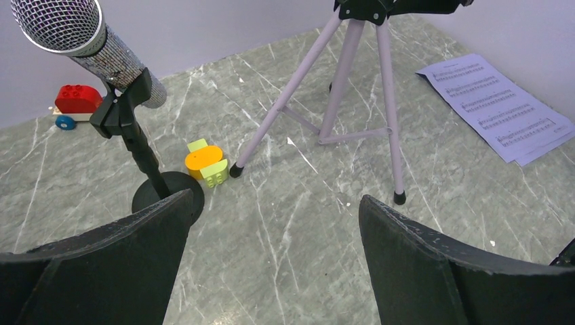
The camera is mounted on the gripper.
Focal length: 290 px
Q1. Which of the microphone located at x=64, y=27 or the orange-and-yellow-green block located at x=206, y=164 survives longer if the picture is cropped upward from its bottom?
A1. The microphone.

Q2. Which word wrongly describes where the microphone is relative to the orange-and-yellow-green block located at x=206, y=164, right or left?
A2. Right.

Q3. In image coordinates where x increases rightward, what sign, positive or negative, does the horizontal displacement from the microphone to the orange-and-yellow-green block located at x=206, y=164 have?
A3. Positive.

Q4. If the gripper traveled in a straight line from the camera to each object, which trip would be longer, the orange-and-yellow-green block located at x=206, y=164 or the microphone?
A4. The orange-and-yellow-green block.

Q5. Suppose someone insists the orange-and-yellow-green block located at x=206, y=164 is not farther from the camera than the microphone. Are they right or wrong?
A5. Wrong.

